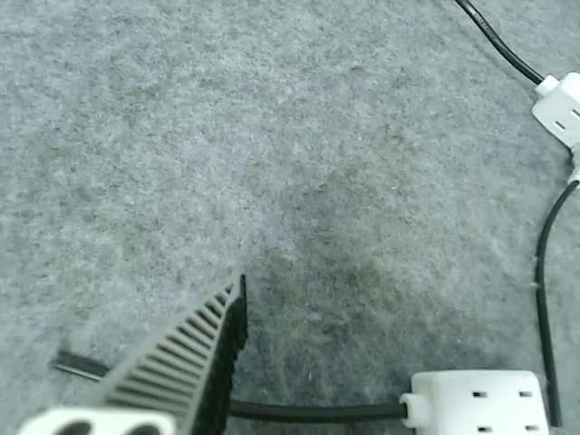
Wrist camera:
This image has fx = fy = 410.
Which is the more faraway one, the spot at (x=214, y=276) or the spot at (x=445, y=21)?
The spot at (x=445, y=21)
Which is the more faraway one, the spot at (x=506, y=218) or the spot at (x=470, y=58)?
The spot at (x=470, y=58)
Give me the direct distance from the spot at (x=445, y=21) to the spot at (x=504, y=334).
About 197 mm
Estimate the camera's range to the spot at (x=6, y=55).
About 177 mm
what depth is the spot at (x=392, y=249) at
About 191 mm
